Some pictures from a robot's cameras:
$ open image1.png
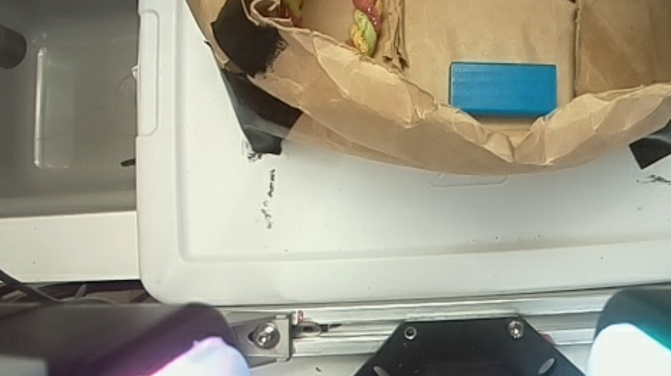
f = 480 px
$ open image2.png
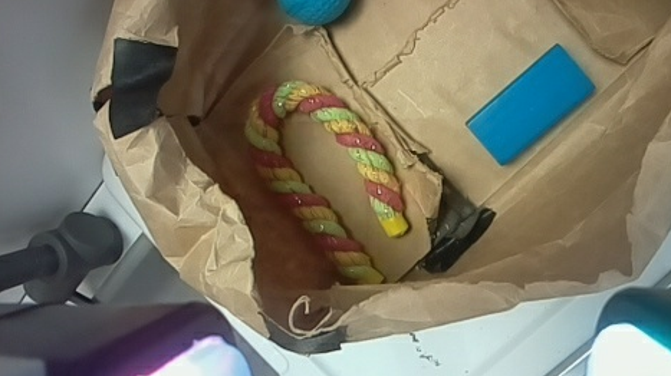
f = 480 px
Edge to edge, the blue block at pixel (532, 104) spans 3.1 centimeters.
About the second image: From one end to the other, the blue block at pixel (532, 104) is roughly 6.3 centimeters.
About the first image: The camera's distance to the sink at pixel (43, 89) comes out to 34.3 centimeters.
